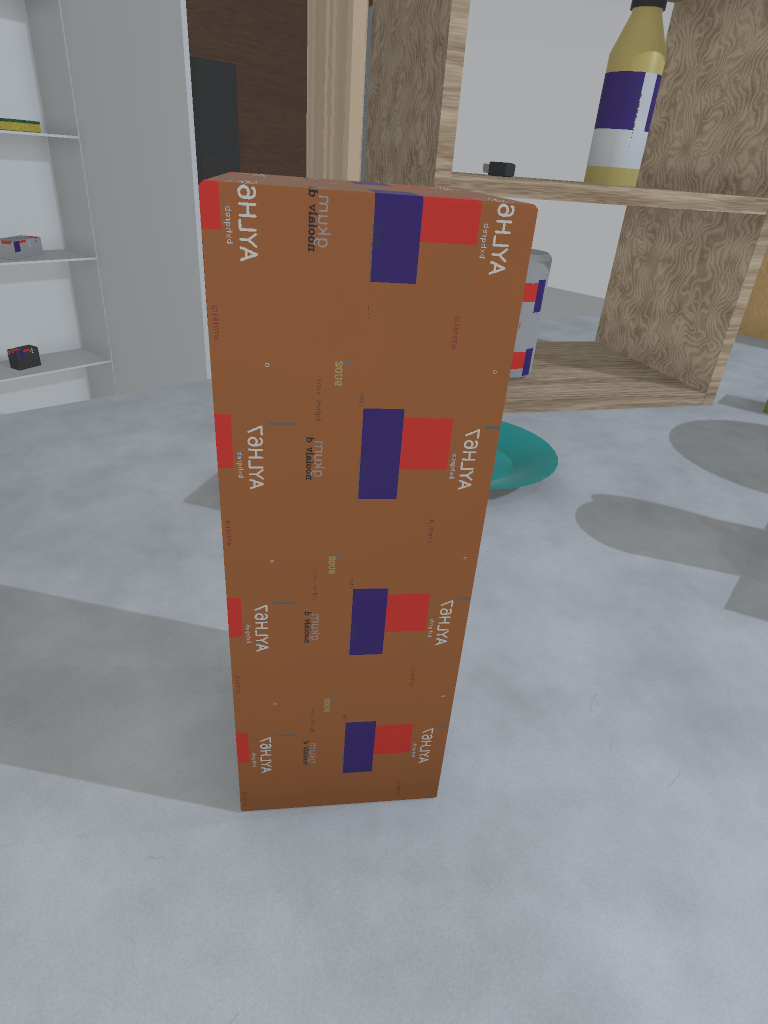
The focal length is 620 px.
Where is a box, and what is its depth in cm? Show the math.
Pixel: (353, 465)
Edges: (219, 493), (491, 474)
Span in the image = √((491 - 219)² + (493 - 474)²) = 273 px
Physical span ≈ 7.0 cm
Distance = focal length · physical span / span in the image = 620 · 7.0 / 273 = 15.9 cm
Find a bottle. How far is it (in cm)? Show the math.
Pixel: (628, 97)
Edges: (603, 86), (656, 97)
Span in the image = √((656 - 603)² + (97 - 86)²) = 54 px
Physical span ≈ 4.9 cm
Distance = focal length · physical span / span in the image = 620 · 4.9 / 54 = 56.3 cm
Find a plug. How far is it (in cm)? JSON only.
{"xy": [499, 169], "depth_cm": 55.7}
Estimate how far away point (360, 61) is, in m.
1.963
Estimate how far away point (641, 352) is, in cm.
74.5
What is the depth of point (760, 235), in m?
0.581
